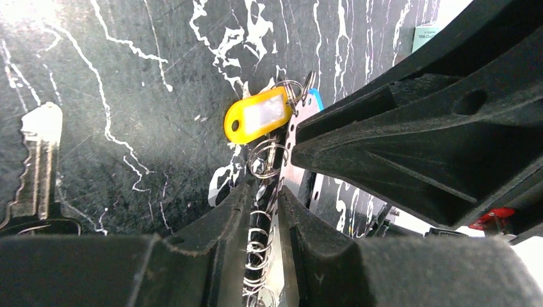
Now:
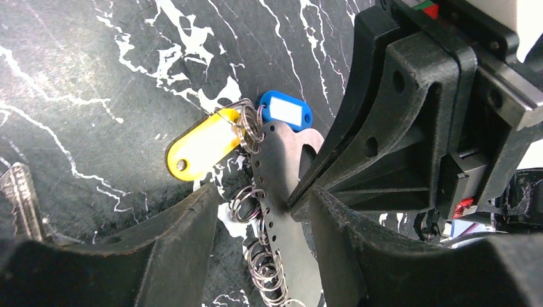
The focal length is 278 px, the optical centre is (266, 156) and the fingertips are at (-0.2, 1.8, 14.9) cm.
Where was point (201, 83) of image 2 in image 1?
[249, 75]
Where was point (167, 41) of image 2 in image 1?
[235, 21]
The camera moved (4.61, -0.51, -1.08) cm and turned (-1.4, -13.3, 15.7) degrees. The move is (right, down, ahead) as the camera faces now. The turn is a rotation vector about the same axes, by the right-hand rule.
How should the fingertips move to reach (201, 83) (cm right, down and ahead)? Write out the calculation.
Match in image 1: (249, 75)
Lens distortion: small
Corrected for the turn = (249, 75) rotated by (1.4, 13.3, -15.7) degrees = (291, 66)
Disparity in x = 291 − 201 = 90 px
Pixels from centre = 291 − 266 = 25 px
Depth = (focal length × move right − pixels from centre × move ahead) ÷ disparity = (278 × 4.61 − 25 × (-1.08)) ÷ 90 = (1281.58 − (-27)) ÷ 90 = 1308.58 ÷ 90 = 14.5 cm
Right of the camera = (x − centre x) × depth ÷ focal length = (201 − 266) × 14.5 ÷ 278 = -3.4 cm
Down from the camera = (y − centre y) × depth ÷ focal length = (83 − 156) × 14.5 ÷ 278 = -3.8 cm
Offset = (right, down, depth) − fingertips = (-3.4, -3.8, 14.5) − (-0.2, 1.8, 14.9) = (-3.2, -5.6, -0.4) cm
Is that point where the fingertips would close? no
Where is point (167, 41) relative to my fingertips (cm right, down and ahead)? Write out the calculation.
Match in image 1: (235, 21)
Lens distortion: small
Corrected for the turn = (235, 21) rotated by (1.4, 13.3, -15.7) degrees = (263, 19)
Disparity in x = 263 − 167 = 96 px
Pixels from centre = 263 − 266 = -3 px
Depth = (focal length × move right − pixels from centre × move ahead) ÷ disparity = (278 × 4.61 − (-3) × (-1.08)) ÷ 96 = (1281.58 − 3.24) ÷ 96 = 1278.34 ÷ 96 = 13.3 cm
Right of the camera = (x − centre x) × depth ÷ focal length = (167 − 266) × 13.3 ÷ 278 = -4.7 cm
Down from the camera = (y − centre y) × depth ÷ focal length = (41 − 156) × 13.3 ÷ 278 = -5.5 cm
Offset = (right, down, depth) − fingertips = (-4.7, -5.5, 13.3) − (-0.2, 1.8, 14.9) = (-4.5, -7.3, -1.6) cm
Is that point where the fingertips would close? no
